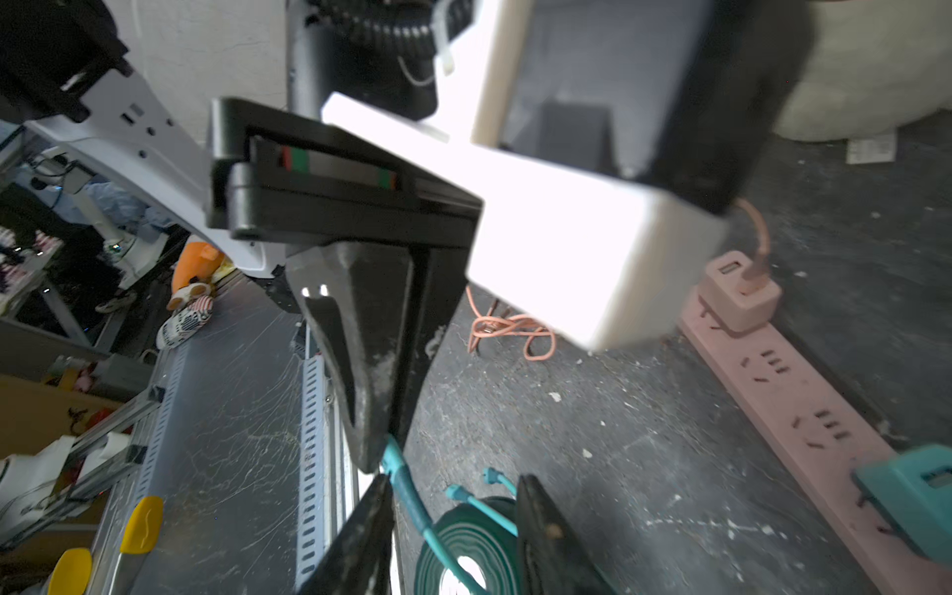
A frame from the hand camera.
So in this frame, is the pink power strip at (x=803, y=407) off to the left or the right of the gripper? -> right
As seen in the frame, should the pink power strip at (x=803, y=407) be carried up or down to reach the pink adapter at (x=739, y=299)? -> up
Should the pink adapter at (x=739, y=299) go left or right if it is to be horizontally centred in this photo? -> left
